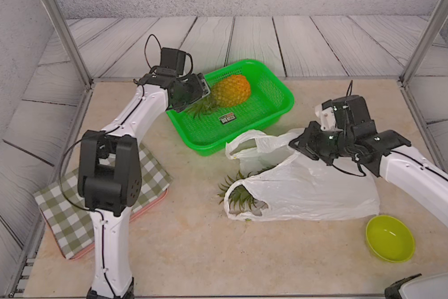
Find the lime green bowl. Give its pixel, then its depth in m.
(389, 239), 0.854 m
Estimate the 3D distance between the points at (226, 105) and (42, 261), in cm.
65.1
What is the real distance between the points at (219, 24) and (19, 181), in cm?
72.7
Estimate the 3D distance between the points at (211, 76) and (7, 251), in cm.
73.2
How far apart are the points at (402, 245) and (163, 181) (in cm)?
64.2
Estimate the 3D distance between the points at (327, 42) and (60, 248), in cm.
100.0
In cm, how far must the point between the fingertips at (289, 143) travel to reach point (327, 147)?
13.2
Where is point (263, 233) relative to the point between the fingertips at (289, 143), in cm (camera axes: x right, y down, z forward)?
-6.2, 23.7, 3.4
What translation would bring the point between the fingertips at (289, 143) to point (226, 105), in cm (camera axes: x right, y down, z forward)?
-15.8, -9.3, 25.6
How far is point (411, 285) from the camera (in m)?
0.623
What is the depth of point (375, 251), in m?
0.797
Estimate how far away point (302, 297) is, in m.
0.787
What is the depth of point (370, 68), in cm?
124.5
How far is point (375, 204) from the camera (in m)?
0.867
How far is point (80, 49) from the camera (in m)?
1.170
